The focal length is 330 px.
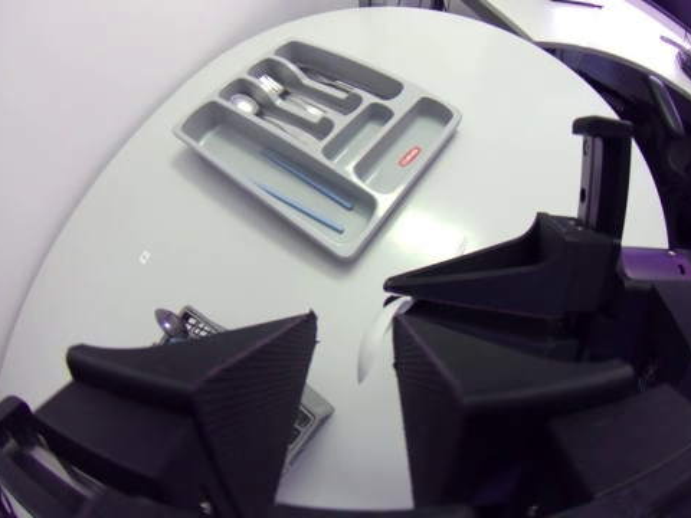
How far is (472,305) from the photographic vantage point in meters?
0.119

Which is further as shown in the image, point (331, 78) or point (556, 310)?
point (331, 78)

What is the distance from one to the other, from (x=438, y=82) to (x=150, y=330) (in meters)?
0.600

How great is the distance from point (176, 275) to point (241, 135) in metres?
0.241

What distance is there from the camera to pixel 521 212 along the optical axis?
38.9cm

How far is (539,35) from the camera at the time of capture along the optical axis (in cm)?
56.6

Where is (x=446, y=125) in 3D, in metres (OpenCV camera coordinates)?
(0.141, -0.186, 0.413)

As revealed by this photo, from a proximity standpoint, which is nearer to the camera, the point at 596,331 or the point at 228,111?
the point at 596,331

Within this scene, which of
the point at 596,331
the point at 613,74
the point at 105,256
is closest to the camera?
the point at 596,331

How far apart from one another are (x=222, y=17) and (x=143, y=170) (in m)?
0.407

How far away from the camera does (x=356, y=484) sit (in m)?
0.291

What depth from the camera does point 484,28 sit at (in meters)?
0.570

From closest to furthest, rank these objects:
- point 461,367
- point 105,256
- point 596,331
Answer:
point 461,367 < point 596,331 < point 105,256

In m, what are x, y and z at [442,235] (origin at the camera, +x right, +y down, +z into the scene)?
(0.119, -0.028, 0.388)

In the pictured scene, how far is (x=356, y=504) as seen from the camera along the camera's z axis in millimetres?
281

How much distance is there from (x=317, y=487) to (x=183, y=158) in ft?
1.685

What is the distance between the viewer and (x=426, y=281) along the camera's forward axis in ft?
0.422

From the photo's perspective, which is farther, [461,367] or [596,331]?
[596,331]

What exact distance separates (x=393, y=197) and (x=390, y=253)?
0.067 m

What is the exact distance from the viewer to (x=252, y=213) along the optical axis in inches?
16.78

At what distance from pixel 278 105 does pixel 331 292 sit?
12.24 inches

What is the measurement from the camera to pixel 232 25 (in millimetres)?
599

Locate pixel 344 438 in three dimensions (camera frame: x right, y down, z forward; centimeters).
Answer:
(-0.4, 19.2, 31.2)
